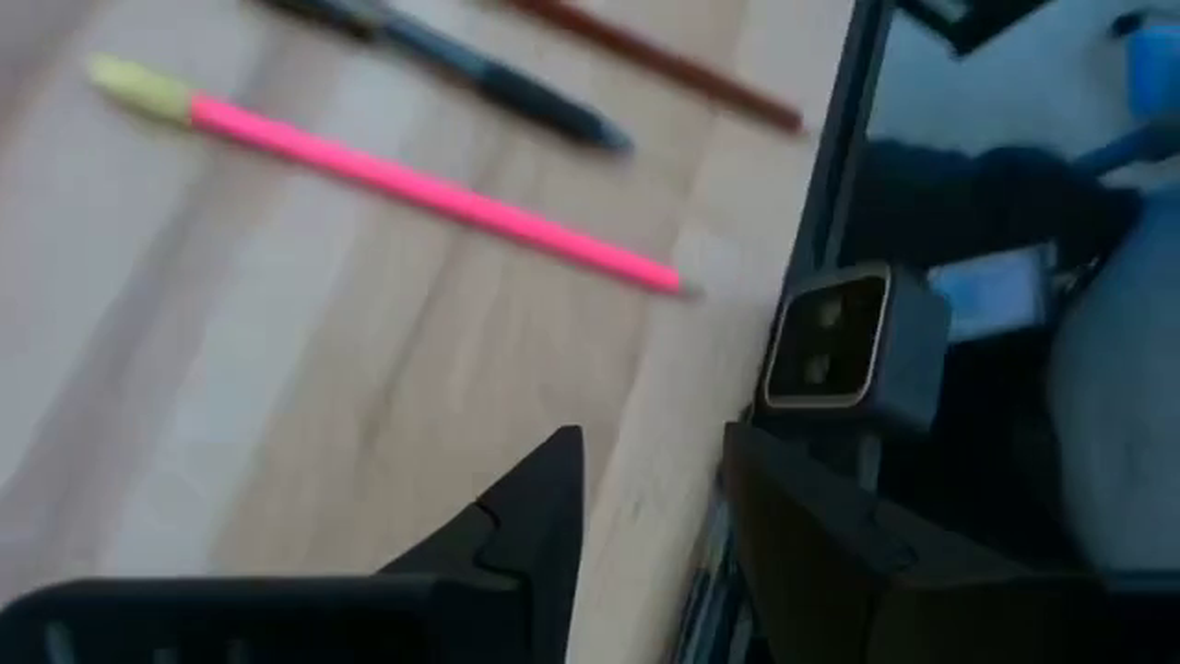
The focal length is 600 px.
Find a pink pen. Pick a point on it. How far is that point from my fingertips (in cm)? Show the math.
Where the fingertips would meet: pixel (650, 442), depth ≈ 11.0 cm
Pink pen: pixel (389, 176), depth ≈ 15.9 cm
Forward = object depth - fingertip depth = 15.9 - 11.0 = 4.9 cm
Right of the fingertips ≈ -6.5 cm
Down from the fingertips ≈ -6.2 cm
Distance = sqrt(forward^2 + right^2 + down^2) = sqrt(4.9^2 + (-6.5)^2 + (-6.2)^2) = 10.2 cm
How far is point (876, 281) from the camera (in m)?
0.156
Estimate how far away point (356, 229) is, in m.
0.159
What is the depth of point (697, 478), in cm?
18.1
